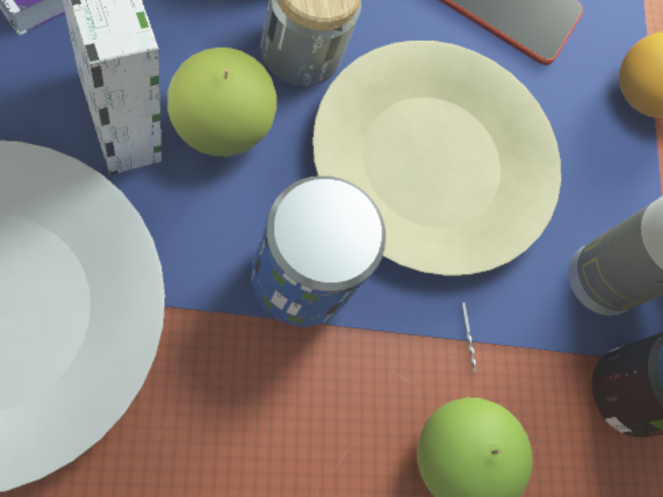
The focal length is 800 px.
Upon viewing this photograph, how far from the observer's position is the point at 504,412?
0.53 meters

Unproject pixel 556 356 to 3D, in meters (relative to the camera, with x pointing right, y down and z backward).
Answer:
(0.168, 0.080, -0.605)

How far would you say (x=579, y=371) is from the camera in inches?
23.82

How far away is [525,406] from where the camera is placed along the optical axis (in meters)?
0.59

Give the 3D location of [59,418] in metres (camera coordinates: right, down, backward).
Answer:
(-0.175, 0.109, -0.514)

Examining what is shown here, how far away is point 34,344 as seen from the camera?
0.53 meters

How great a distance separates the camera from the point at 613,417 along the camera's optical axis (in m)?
0.58

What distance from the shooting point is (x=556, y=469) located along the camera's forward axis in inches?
22.81

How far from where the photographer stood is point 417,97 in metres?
0.64

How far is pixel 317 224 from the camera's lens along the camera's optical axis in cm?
48.1

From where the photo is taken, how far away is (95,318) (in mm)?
543

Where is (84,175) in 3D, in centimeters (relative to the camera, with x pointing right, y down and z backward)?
(-17.5, -5.1, -55.6)
